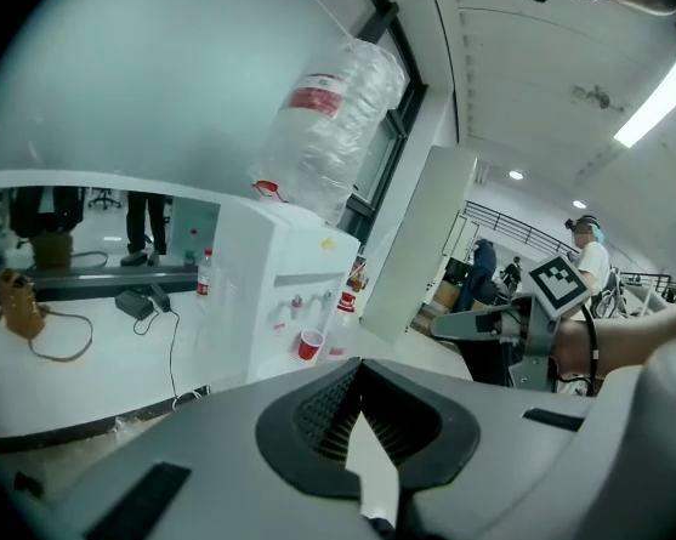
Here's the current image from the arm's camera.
proximity winner point [248, 341] vs point [205, 318]: Point [248, 341].
closest to lens, point [399, 147] or point [299, 171]: Point [299, 171].
distance between point [205, 318] and point [244, 165]: 27.7 in.
